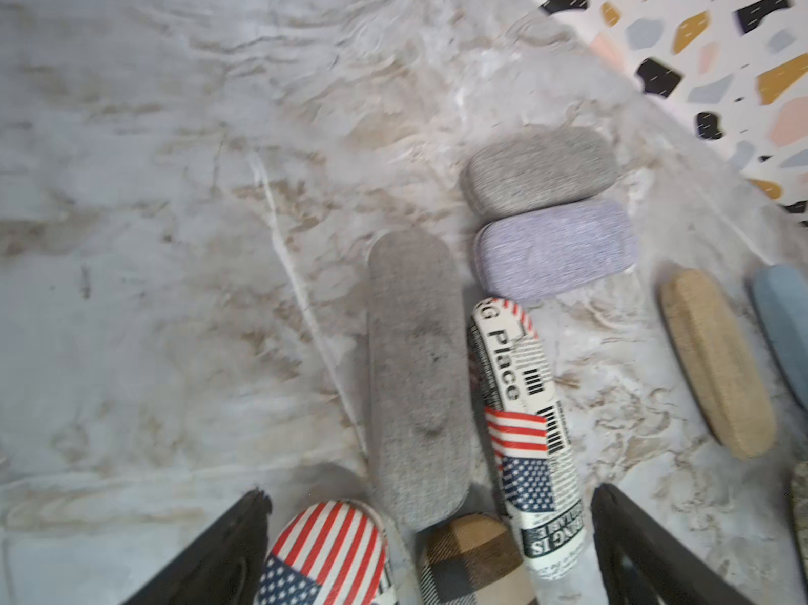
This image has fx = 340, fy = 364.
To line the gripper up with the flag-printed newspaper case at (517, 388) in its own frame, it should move 5.4 cm right and 4.6 cm down.
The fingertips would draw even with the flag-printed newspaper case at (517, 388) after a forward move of 10.4 cm.
